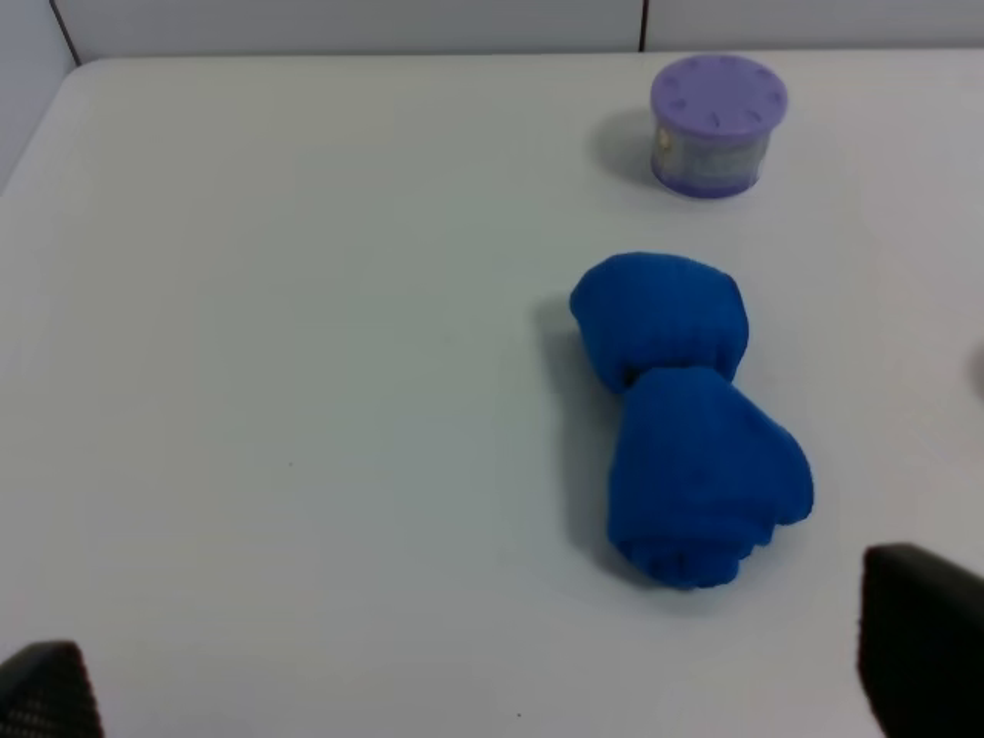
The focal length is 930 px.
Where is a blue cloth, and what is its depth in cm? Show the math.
Pixel: (651, 311)
Opposite edges: (580, 328), (742, 309)
Apparent size = sqrt((742 - 580)^2 + (328 - 309)^2) = 163 px
True size: about 7.4 cm
Distance from the camera = focal length * true size / apparent size = 930 * 7.4 / 163 = 42.2 cm
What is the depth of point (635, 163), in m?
0.581
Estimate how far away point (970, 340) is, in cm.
47.7
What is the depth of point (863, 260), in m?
0.518
